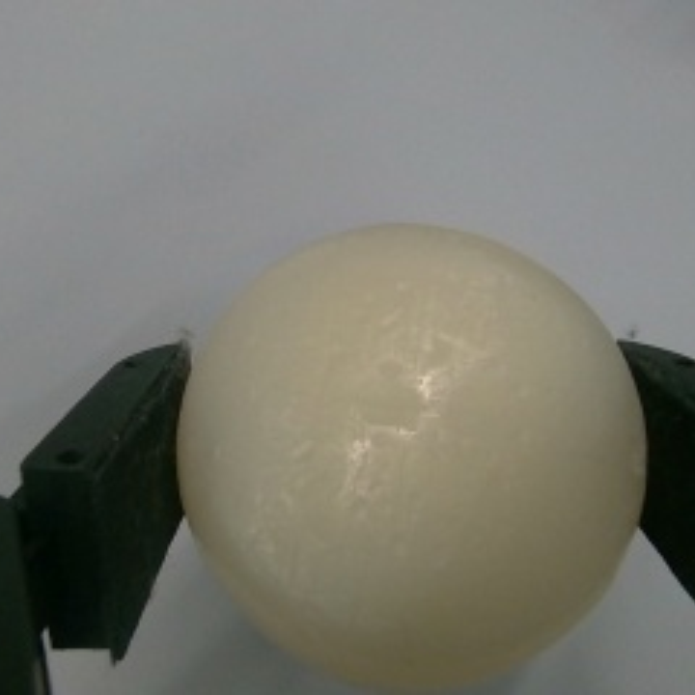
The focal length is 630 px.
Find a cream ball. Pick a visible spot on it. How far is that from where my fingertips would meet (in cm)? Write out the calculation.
Where the fingertips would meet: at (389, 389), depth ~ 11.4 cm
Cream ball: at (415, 441), depth ~ 7.2 cm
Ahead = object depth - fingertip depth = 7.2 - 11.4 = -4.2 cm
Right of the fingertips ~ -0.1 cm
Down from the fingertips ~ 0.3 cm
Total distance = sqrt(ahead**2 + right**2 + down**2) = sqrt((-4.2)**2 + (-0.1)**2 + 0.3**2) = 4.2 cm
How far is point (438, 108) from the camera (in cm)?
19.3
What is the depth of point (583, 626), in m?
0.13
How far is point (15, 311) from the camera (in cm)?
15.9
